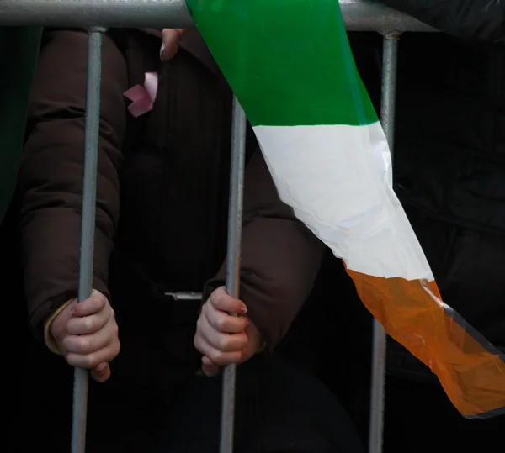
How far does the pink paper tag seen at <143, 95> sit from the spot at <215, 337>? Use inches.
roughly 12.9 inches
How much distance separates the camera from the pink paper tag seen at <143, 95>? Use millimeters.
roughly 1479 millimeters
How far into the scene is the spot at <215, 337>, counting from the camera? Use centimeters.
roughly 130.4 centimeters
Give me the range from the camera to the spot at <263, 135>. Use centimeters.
roughly 118.5 centimeters
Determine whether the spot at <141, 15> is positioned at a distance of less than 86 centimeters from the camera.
no
